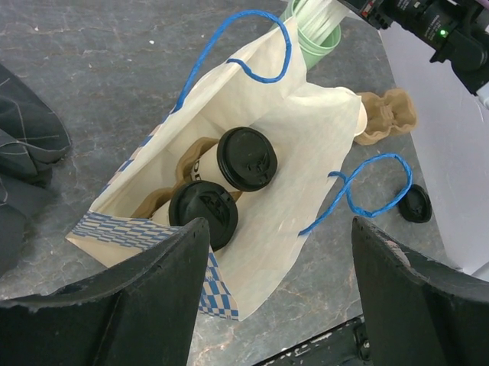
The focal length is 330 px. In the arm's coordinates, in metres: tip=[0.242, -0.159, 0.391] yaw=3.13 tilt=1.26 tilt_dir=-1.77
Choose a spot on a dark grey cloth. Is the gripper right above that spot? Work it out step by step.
Dark grey cloth: pixel (15, 160)
Where the gripper would land: (140, 273)
Gap right in the image ~ -0.149 m
Gap up in the image ~ 0.101 m
Image right, in the arm's axes = (cos(yaw), sin(yaw)) = (cos(3.13), sin(3.13)) = (-1.000, 0.012)
Image up, in the arm's axes = (-sin(yaw), cos(yaw)) = (-0.012, -1.000)
Move = gap right * image right + gap up * image up = -0.149 * (-1.000, 0.012) + 0.101 * (-0.012, -1.000) = (0.148, -0.103) m
Goal = tip + move = (0.242, -0.159) + (0.148, -0.103) = (0.390, -0.262) m
Distance to move = sqrt(0.148**2 + (-0.103)**2) = 0.180 m
Lined up (within 0.02 m)? 0.180 >= 0.02, so no
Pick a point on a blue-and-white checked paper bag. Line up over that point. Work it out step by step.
Blue-and-white checked paper bag: pixel (303, 113)
Where the gripper would land: (140, 273)
Gap right in the image ~ 0.131 m
Gap up in the image ~ 0.181 m
Image right, in the arm's axes = (cos(yaw), sin(yaw)) = (cos(3.13), sin(3.13)) = (-1.000, 0.012)
Image up, in the arm's axes = (-sin(yaw), cos(yaw)) = (-0.012, -1.000)
Move = gap right * image right + gap up * image up = 0.131 * (-1.000, 0.012) + 0.181 * (-0.012, -1.000) = (-0.133, -0.179) m
Goal = tip + move = (0.242, -0.159) + (-0.133, -0.179) = (0.109, -0.338) m
Distance to move = sqrt((-0.133)**2 + (-0.179)**2) = 0.223 m
Lined up before the move (within 0.02 m)? 0.223 >= 0.02, so no
